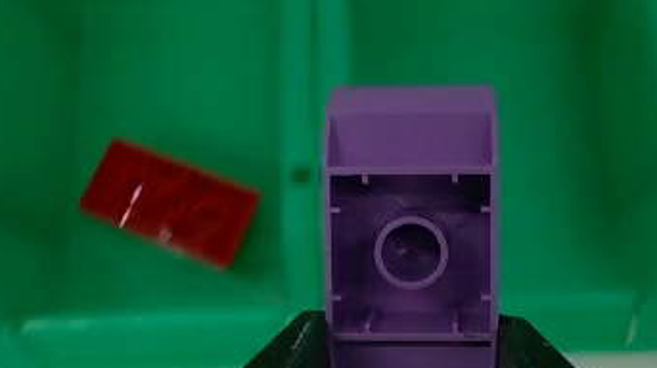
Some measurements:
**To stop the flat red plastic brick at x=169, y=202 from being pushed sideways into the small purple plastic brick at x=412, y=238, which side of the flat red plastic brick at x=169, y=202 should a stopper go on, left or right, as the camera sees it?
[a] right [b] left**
[a] right

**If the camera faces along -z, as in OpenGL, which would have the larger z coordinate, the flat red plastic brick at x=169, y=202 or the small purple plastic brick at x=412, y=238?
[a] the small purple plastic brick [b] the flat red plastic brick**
[a] the small purple plastic brick

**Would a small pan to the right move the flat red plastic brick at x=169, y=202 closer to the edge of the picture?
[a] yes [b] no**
[a] yes

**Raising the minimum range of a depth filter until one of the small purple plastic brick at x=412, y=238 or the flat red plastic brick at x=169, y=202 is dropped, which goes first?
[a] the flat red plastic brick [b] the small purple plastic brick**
[b] the small purple plastic brick

